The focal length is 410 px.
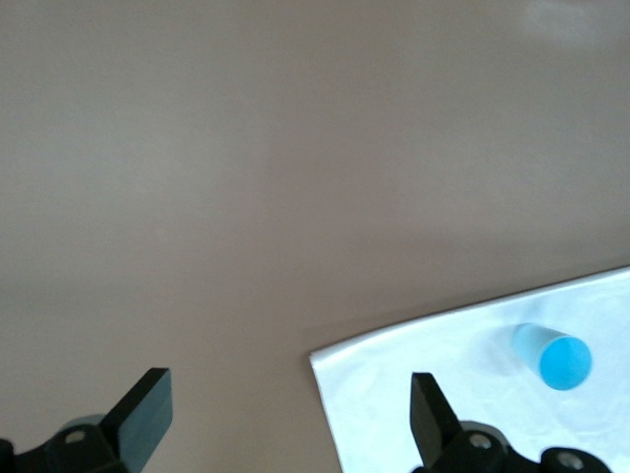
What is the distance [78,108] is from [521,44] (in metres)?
0.62

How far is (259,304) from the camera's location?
1.923 feet

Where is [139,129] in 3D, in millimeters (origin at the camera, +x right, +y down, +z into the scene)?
(-239, -145, 552)

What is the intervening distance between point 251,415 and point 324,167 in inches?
14.93

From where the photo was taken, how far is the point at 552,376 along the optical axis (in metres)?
0.52

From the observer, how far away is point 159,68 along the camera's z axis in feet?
1.79

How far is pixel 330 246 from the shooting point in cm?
58.2

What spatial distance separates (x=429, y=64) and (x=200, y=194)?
0.37m

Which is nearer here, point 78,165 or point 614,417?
point 78,165

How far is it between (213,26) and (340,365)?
1.642 feet

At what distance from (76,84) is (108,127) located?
6.9cm

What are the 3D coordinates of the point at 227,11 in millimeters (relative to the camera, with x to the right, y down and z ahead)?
(-117, -301, 542)

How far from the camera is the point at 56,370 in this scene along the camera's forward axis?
580 mm

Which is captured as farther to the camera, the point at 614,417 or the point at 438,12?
the point at 614,417

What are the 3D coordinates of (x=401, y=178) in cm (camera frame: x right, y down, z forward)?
(12.3, -8.3, 57.7)

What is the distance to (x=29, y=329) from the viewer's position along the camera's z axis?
572 mm

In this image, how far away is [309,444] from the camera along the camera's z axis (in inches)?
24.05

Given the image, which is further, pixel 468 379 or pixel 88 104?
pixel 468 379

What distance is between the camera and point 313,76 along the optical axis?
0.56m

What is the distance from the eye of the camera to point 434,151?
575 millimetres

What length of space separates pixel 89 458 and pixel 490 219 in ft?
1.93
